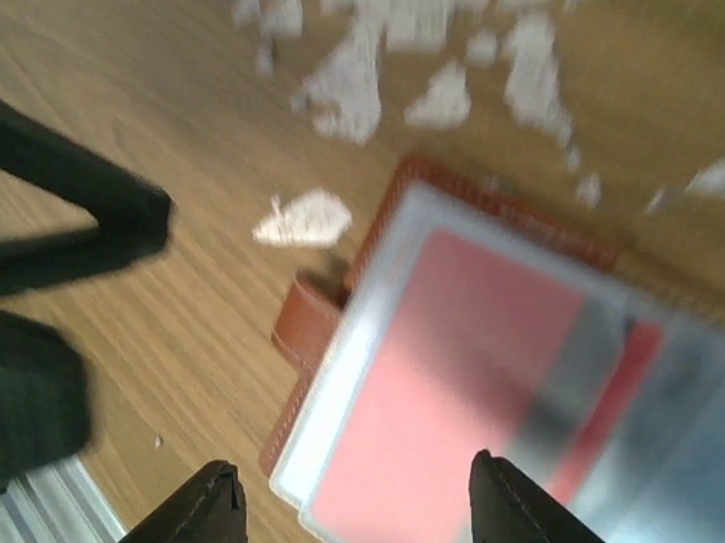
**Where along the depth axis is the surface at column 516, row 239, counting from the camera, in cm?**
12.4 cm

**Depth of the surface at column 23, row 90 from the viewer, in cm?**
25.9 cm

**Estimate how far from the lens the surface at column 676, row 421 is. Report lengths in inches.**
4.3 in

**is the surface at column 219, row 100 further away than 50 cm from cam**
no

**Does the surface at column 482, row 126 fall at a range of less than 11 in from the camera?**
yes

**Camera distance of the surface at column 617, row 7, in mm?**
125 mm

